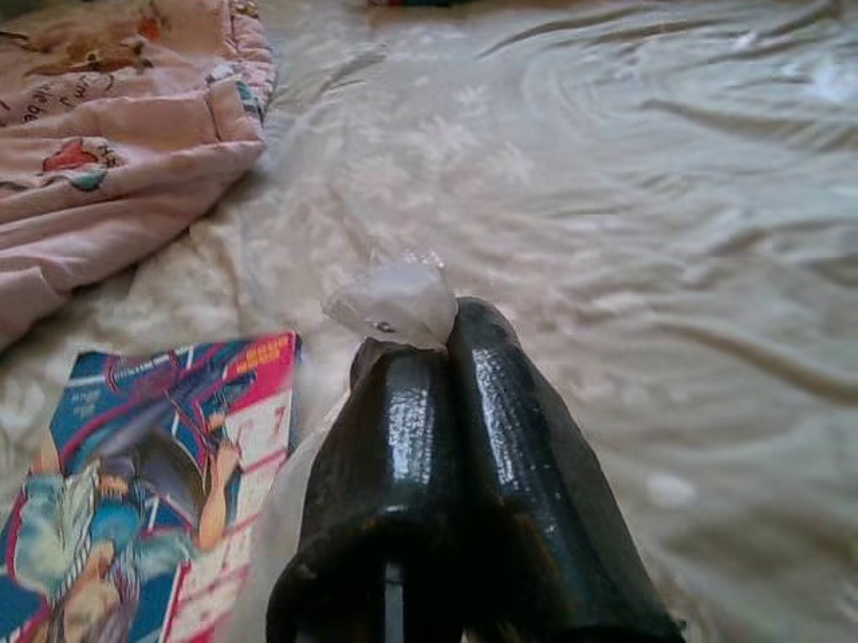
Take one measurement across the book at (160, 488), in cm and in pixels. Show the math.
Physical size ≈ 13.9 cm
Edges: (22, 488), (270, 488)
Apparent size = 270 - 22 = 248 px
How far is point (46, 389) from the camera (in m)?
0.365
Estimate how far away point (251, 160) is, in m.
0.534
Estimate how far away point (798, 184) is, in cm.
43.8
